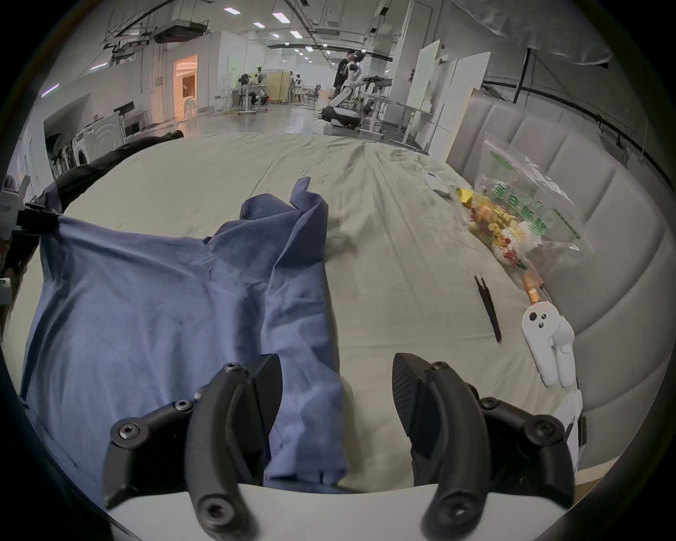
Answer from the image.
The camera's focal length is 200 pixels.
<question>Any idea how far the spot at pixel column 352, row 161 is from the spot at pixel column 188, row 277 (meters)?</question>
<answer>~0.463 m</answer>
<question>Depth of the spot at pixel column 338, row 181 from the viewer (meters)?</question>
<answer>~0.377 m</answer>
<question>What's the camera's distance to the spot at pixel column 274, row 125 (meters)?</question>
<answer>~2.782 m</answer>
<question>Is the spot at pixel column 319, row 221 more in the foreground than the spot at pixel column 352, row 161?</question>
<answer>yes</answer>
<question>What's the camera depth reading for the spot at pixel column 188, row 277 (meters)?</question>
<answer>~0.186 m</answer>
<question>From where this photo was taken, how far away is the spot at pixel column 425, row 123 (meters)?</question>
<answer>~2.657 m</answer>
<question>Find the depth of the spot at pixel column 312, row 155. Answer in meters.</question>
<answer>~0.465 m</answer>
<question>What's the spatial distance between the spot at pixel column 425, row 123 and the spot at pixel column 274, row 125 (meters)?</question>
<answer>~2.657 m</answer>
